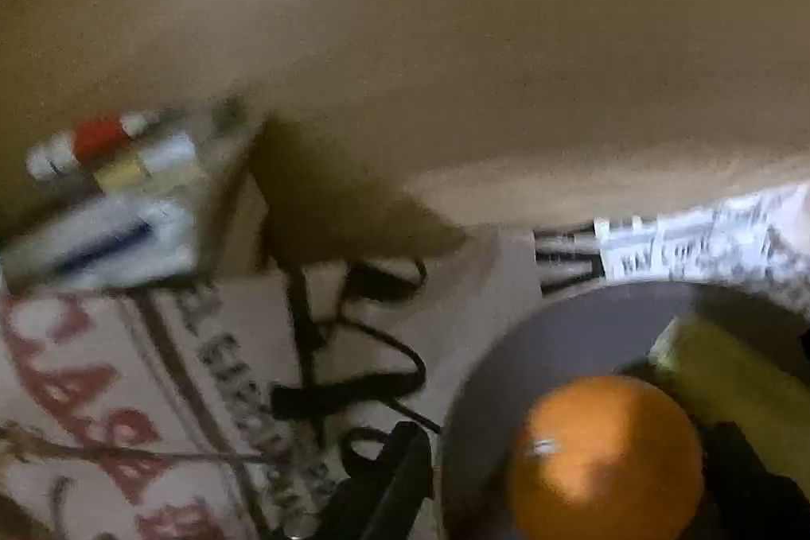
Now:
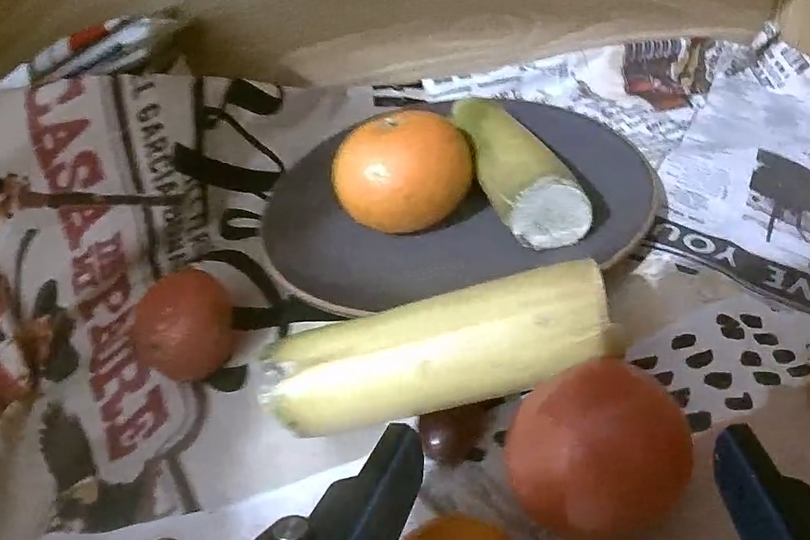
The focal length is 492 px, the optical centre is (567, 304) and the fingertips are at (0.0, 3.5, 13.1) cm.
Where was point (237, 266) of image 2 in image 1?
out of view
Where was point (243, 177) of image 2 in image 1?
[368, 384]
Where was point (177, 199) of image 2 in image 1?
[284, 453]
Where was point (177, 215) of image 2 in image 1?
[284, 466]
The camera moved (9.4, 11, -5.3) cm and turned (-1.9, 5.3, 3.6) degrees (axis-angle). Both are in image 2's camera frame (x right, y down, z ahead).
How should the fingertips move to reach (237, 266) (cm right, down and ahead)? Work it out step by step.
In image 1: out of view, so can't triangulate
Depth by eye ≈ 19.9 cm
Right of the camera ≈ -16.1 cm
Down from the camera ≈ -1.8 cm
From the fingertips = (right, down, depth) − fingertips = (-16.1, -1.8, 19.9) − (0.0, 3.5, 13.1) = (-16.1, -5.3, 6.8) cm
Between the fingers? no
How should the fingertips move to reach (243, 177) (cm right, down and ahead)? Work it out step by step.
In image 1: (368, 384)
Lens distortion: too large to triangulate
Depth by eye ≈ 24.0 cm
Right of the camera ≈ -19.4 cm
Down from the camera ≈ -7.6 cm
From the fingertips = (right, down, depth) − fingertips = (-19.4, -7.6, 24.0) − (0.0, 3.5, 13.1) = (-19.4, -11.1, 10.9) cm
Between the fingers? no
